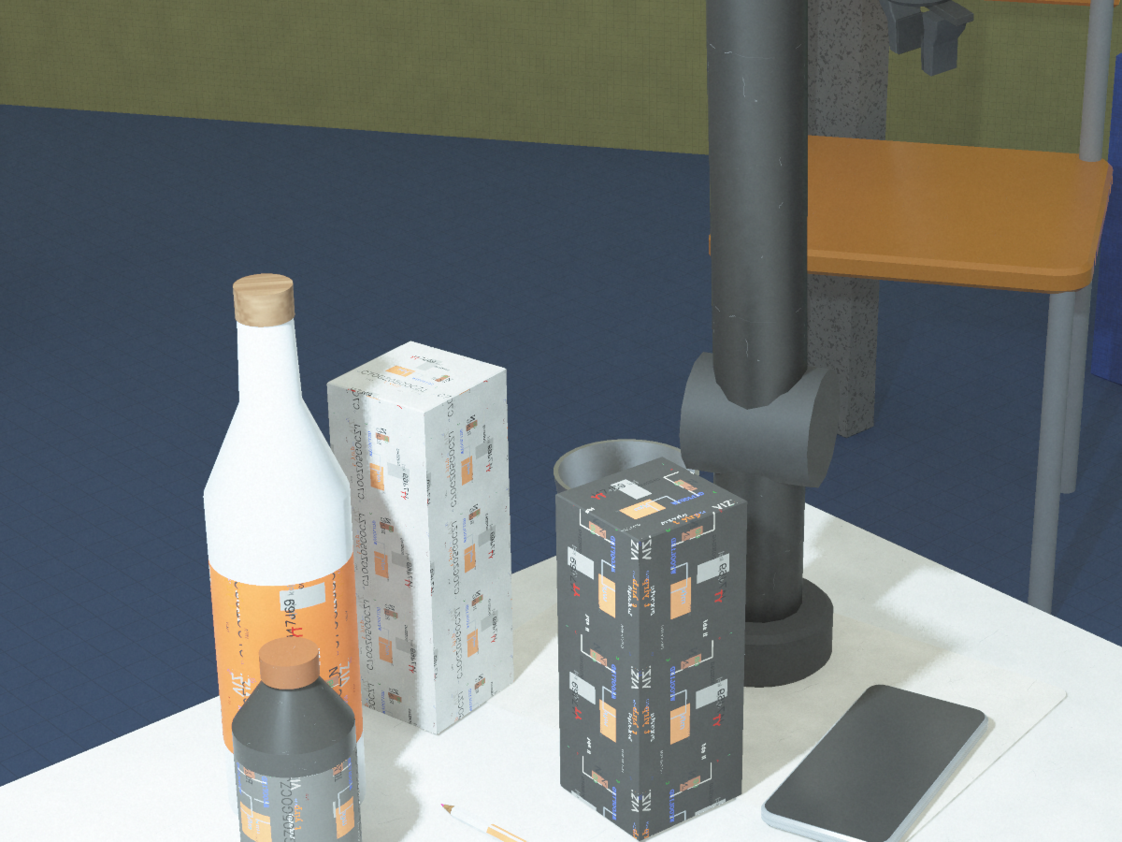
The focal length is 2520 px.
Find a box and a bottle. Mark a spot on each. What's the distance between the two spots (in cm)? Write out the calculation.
Box: at (427, 529), depth ≈ 138.8 cm
Bottle: at (295, 752), depth ≈ 125.4 cm
Gap in the image plane ≈ 12.0 cm
Depth gap = 138.8 - 125.4 = 13.4 cm
Distance = √(gap in the image plane² + depth gap²) = √(12.0² + 13.4²) = 18.0 cm
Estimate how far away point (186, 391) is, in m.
3.677
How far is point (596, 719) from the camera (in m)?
1.343
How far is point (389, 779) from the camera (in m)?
1.404
